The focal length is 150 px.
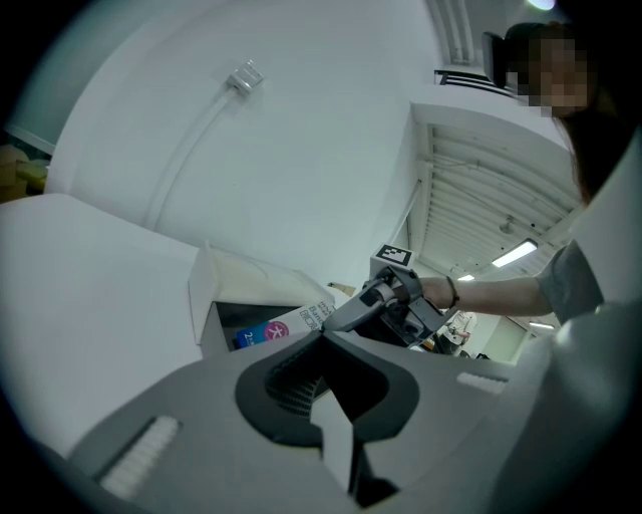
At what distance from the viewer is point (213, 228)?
1.409ft

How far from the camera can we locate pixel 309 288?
317mm

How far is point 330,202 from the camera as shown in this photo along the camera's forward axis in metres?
0.775

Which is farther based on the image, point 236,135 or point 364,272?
point 364,272

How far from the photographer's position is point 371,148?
0.795m

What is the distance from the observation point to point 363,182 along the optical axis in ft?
2.956

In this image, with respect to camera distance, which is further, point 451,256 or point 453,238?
point 451,256

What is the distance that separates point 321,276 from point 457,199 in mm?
2524

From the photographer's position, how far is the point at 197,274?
0.620ft

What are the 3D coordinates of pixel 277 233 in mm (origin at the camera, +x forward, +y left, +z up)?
(629, 186, 98)

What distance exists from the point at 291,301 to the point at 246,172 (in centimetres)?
44.0

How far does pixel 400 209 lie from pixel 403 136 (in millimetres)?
890

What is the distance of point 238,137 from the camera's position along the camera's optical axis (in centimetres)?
35.0

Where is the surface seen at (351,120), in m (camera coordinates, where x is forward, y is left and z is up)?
(0.596, -0.153, 0.672)

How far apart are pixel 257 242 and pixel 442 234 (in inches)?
159.34

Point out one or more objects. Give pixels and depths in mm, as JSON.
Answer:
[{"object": "bandage box", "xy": [276, 330], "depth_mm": 167}]

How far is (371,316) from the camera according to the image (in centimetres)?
19.6

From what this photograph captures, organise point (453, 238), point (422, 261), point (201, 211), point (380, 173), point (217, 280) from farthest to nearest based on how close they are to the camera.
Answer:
point (422, 261), point (453, 238), point (380, 173), point (201, 211), point (217, 280)
